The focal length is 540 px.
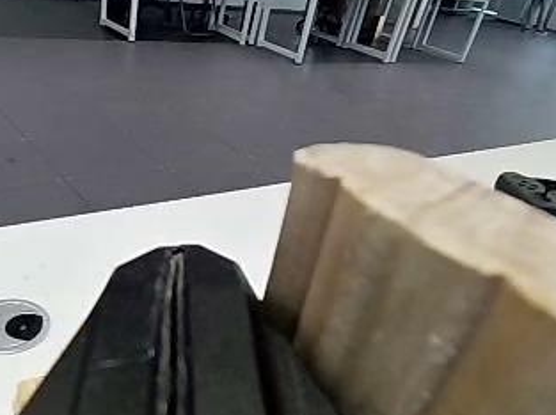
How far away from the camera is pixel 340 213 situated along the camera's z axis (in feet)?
0.24

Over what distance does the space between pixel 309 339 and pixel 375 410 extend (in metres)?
0.01

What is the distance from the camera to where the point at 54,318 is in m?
0.42

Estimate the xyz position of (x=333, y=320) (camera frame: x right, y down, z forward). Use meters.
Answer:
(0.007, 0.015, 0.074)

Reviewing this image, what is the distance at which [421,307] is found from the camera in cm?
7.0

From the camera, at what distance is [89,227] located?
0.55 metres

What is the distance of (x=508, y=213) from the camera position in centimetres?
8.3

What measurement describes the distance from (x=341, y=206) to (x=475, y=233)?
0.02 metres

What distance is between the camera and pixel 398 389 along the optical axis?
72 millimetres

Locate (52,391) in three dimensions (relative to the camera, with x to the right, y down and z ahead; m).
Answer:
(-0.027, 0.022, 0.061)

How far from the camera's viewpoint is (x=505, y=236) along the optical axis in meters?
0.08

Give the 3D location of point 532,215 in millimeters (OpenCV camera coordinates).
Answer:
(37, 1, 84)

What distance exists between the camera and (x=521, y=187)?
888 mm

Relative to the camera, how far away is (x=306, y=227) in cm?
7.6
